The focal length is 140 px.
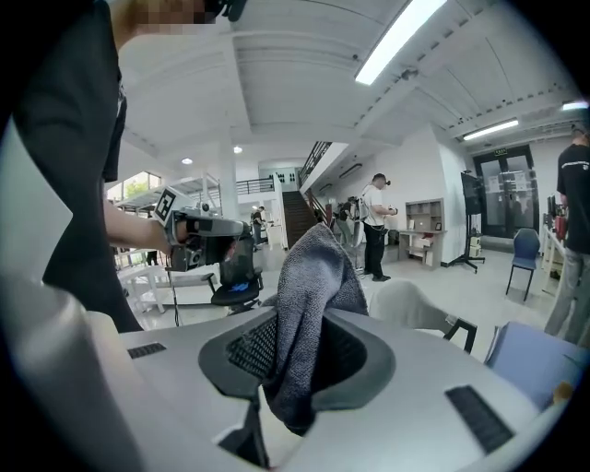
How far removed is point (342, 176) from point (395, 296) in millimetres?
4844

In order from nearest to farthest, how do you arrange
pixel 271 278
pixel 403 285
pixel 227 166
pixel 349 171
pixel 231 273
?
1. pixel 403 285
2. pixel 231 273
3. pixel 227 166
4. pixel 271 278
5. pixel 349 171

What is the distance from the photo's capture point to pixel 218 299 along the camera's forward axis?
126.6 centimetres

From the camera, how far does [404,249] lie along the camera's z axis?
9.213ft

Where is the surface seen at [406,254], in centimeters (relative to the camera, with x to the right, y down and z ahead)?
(255.1, 39.3, 283.2)

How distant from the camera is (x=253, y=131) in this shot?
2.05 m

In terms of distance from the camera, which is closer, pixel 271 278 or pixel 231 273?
pixel 231 273

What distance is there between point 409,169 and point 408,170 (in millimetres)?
32

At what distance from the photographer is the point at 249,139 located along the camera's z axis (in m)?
2.13

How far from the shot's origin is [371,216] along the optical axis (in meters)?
2.11

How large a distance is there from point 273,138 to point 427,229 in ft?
11.67

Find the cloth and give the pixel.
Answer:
[312, 277]

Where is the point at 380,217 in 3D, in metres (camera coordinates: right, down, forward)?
(1.333, -0.347, 2.082)

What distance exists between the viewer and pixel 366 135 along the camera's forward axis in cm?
237.9

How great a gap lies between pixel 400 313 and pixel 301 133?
9.448 feet

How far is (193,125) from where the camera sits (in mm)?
1610

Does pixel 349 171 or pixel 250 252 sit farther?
pixel 349 171

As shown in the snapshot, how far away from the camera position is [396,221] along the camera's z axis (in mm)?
3168
